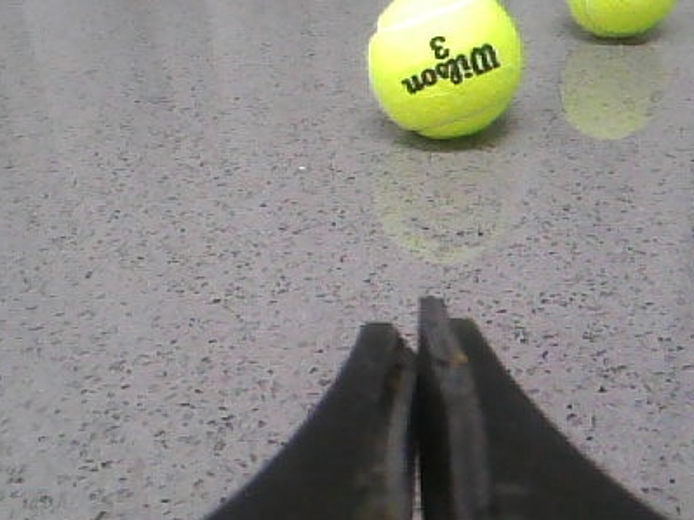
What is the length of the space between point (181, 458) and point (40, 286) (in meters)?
0.110

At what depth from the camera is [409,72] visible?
36.3 cm

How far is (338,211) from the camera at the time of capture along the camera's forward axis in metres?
0.340

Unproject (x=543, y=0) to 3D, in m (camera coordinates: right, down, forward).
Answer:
(0.144, -0.190, 0.605)

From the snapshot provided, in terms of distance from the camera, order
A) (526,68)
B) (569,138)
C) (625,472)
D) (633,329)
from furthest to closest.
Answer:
1. (526,68)
2. (569,138)
3. (633,329)
4. (625,472)

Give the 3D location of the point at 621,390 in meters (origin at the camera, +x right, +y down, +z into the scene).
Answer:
(0.075, 0.036, 0.234)

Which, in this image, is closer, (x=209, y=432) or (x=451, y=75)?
(x=209, y=432)

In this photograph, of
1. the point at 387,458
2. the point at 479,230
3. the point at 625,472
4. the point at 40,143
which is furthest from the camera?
the point at 40,143

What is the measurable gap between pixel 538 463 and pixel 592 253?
8.95 inches

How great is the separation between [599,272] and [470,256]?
0.045 meters

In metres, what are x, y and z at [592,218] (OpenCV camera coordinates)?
(0.093, -0.016, 0.319)

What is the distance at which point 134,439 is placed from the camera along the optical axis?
235 mm

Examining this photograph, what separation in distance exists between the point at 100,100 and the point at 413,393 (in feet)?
1.327

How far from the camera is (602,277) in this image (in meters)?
0.282

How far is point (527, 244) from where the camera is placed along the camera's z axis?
1.003ft

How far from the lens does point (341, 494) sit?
7.7cm

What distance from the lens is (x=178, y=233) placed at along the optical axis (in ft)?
1.089

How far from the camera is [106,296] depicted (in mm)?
297

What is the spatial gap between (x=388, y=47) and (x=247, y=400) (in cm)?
18.7

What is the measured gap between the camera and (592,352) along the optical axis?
0.249m

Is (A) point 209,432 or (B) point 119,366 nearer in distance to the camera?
(A) point 209,432

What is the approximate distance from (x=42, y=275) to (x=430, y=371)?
234 millimetres
